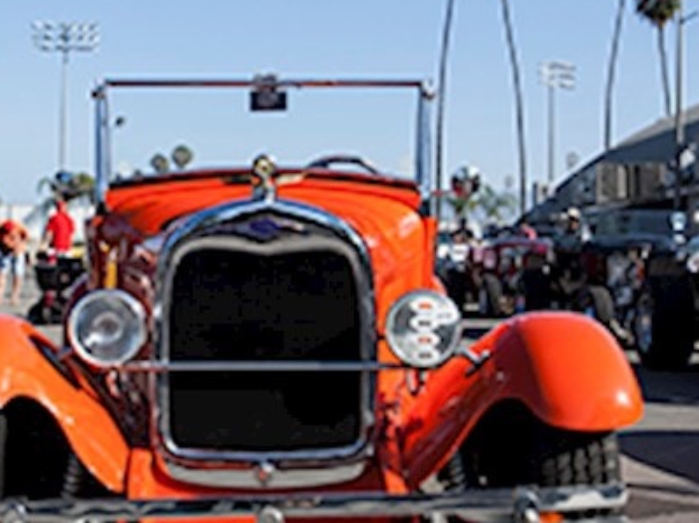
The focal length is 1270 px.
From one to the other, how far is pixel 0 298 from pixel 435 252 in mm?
16105

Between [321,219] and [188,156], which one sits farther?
[188,156]

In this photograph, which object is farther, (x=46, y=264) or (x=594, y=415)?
(x=46, y=264)

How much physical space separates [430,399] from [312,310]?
0.56 meters

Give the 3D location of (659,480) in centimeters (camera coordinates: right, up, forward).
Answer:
(146, -103, 620)

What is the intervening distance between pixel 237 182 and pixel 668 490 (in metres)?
2.59

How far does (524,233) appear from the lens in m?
20.9

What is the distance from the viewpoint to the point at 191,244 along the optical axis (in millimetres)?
4032

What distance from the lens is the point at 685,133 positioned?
52255 mm

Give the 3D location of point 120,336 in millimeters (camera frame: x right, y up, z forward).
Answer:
(-709, -234, 3902)

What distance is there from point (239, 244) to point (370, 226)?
1.76 feet

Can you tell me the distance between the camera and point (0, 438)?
12.3 feet

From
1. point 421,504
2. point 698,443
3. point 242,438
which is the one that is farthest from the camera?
point 698,443

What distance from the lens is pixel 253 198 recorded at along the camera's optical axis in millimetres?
4159

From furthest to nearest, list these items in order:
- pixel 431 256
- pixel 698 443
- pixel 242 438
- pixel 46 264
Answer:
pixel 46 264, pixel 698 443, pixel 431 256, pixel 242 438

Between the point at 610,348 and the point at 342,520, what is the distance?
3.19 ft

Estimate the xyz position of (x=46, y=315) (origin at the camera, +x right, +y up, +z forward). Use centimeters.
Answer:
(-332, -60, 1375)

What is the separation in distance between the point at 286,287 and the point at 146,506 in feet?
3.08

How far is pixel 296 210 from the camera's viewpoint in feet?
13.3

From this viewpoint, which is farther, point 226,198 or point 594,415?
point 226,198

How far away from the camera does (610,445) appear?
12.5 feet

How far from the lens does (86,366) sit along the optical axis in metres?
4.29

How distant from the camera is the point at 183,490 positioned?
4.00 metres
